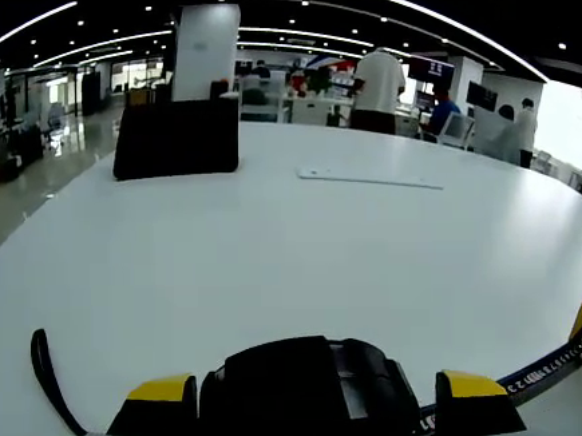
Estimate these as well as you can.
Could you estimate how far the point at x=213, y=327 is from the camera (centimetres)?

18.9 centimetres.

Could you estimate how far the point at x=505, y=169 is from the camera (centimetres)?

88.9 centimetres.

Could you estimate how far the point at x=353, y=232 is from the camera (centimetres)?

32.5 centimetres.

Could you estimate how far the point at x=266, y=316 is from the camera (centimetres)?

20.4 centimetres.

Could you estimate how far the point at x=146, y=391 is from the camera (centimetres)?

8.0 centimetres.

Could you estimate how far the point at x=256, y=238 is from the camera (centimetres)?

29.7 centimetres.

Tell me the distance from the viewpoint to the point at x=121, y=355. Report lengths in centimetres.

15.5 centimetres.

Please give distance of the point at x=121, y=355 from the point at x=256, y=238. Report lengths in centimetres.

17.9 centimetres.

